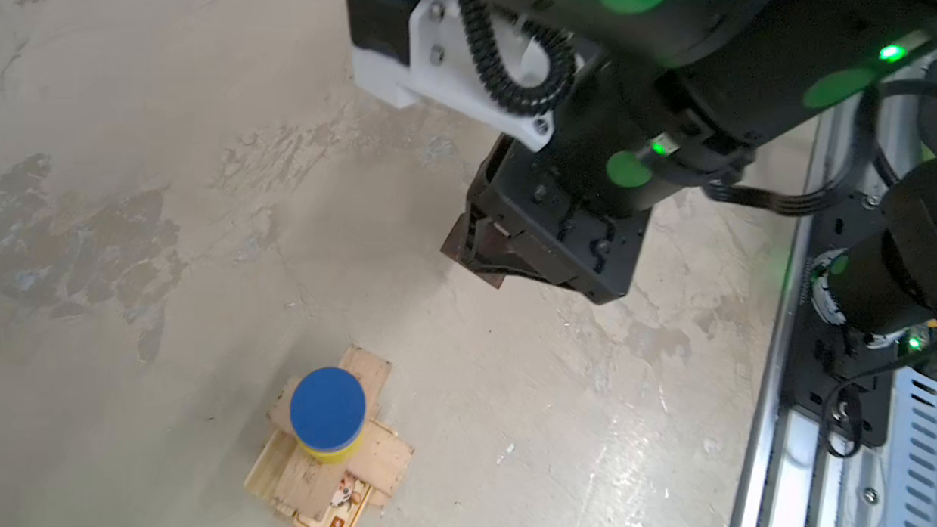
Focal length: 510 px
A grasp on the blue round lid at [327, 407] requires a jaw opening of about 3.0 centimeters.
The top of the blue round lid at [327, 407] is 11.7 centimeters above the tabletop.
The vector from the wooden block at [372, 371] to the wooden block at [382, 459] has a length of 4.1 centimeters.
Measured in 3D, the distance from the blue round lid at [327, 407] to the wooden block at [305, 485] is 5.3 centimeters.
